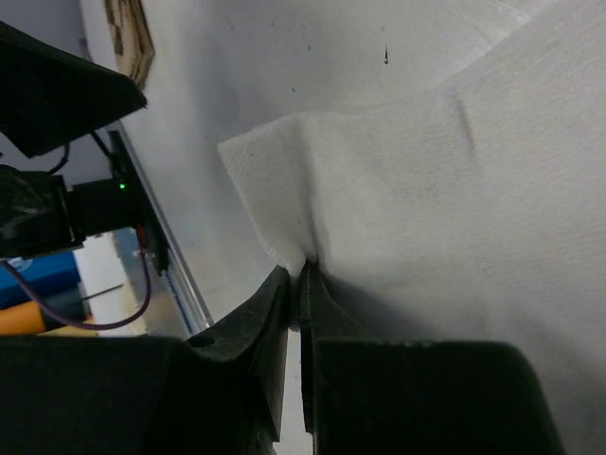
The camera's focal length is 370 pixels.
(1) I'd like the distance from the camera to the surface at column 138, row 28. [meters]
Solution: Approximately 0.266 m.
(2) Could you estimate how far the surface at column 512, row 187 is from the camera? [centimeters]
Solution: Approximately 7.8 cm.
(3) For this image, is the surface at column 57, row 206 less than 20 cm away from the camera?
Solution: No.
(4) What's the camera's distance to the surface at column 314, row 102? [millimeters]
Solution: Approximately 127 mm.
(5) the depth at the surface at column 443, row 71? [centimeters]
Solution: Approximately 8.5 cm.
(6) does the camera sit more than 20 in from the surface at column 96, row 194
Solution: No.
